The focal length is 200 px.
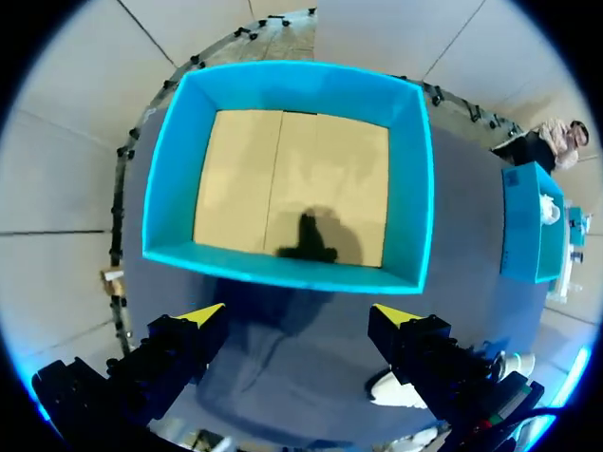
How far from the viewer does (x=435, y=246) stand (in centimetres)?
34.5

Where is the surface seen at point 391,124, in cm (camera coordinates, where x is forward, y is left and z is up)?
(32.6, -17.4, 19.7)

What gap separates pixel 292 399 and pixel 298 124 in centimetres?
60.0

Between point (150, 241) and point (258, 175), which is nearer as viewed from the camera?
point (150, 241)

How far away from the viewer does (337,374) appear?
1.125 ft

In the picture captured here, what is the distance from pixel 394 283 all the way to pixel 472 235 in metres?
0.312

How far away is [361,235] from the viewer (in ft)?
1.122

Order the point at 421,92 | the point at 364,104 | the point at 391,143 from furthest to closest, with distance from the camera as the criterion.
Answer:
1. the point at 391,143
2. the point at 364,104
3. the point at 421,92

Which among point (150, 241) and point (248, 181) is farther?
point (248, 181)

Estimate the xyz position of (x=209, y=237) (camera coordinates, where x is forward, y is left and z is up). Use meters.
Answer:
(0.346, 0.171, -0.021)

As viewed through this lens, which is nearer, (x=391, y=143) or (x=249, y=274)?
(x=249, y=274)

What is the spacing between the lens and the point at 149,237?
220 mm

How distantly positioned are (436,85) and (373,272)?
1682mm

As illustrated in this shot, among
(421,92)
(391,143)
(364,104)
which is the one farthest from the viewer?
(391,143)

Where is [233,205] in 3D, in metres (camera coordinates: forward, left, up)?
(0.347, 0.123, 0.037)

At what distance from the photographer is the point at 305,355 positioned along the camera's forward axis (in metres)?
0.345

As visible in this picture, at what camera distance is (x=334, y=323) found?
34.6 cm

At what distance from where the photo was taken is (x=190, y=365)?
5.8 cm

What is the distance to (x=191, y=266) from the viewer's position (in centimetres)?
21.2

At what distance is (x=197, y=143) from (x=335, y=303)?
0.391 meters

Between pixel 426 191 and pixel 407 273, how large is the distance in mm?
112

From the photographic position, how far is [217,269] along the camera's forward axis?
0.210 metres

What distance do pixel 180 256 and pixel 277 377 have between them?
331 mm
